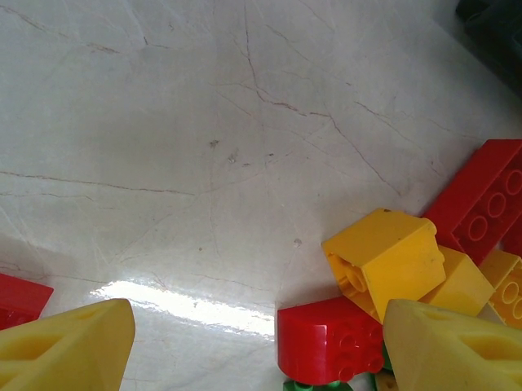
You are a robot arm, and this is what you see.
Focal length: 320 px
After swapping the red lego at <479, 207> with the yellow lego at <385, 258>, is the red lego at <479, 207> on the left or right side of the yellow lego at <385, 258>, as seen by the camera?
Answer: Left.
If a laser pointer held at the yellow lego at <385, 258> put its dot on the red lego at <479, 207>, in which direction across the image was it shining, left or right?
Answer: Right.
